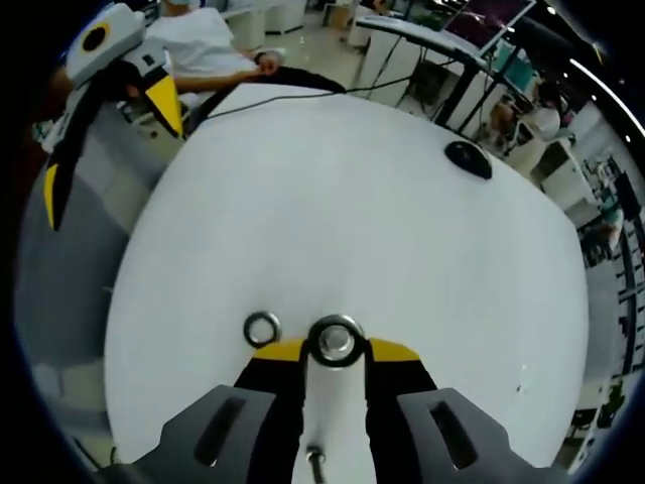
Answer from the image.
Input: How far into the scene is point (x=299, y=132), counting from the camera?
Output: Somewhere near 10.7 inches.
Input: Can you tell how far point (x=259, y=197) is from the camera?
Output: Somewhere near 8.8 inches.
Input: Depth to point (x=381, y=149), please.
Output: Roughly 11.0 inches from the viewpoint.
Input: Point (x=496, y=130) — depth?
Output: Its depth is about 48.6 inches.
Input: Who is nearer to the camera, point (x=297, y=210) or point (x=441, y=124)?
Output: Point (x=297, y=210) is closest.
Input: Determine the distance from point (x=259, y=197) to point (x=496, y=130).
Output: It comes to 81.6 inches.
